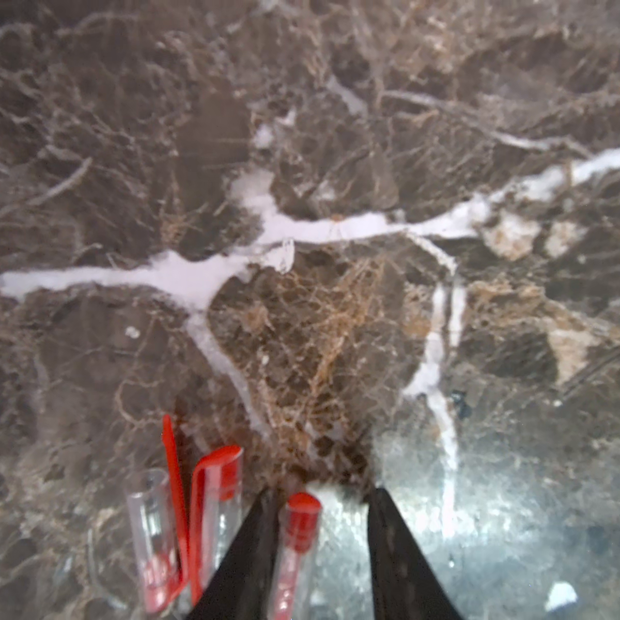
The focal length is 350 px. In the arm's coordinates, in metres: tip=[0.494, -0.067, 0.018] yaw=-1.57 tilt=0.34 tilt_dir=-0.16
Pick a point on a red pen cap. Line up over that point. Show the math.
Red pen cap: pixel (301, 505)
Going straight down, the gripper lands at: (323, 495)
Error right in the image ≈ -0.006 m
Error up in the image ≈ 0.000 m
Image right, in the arm's axes = (cos(yaw), sin(yaw)) = (cos(-1.57), sin(-1.57)) = (0.001, -1.000)
Image up, in the arm's axes = (-sin(yaw), cos(yaw)) = (1.000, 0.001)
Move = error right × image right + error up × image up = -0.006 × (0.001, -1.000) + 0.000 × (1.000, 0.001) = (0.000, 0.006) m
Goal = tip + move = (0.494, -0.067) + (0.000, 0.006) = (0.494, -0.061) m
Distance to move = √(0.000² + 0.006²) = 0.006 m
Lined up before the move (within 0.02 m)? 0.006 < 0.02, so yes
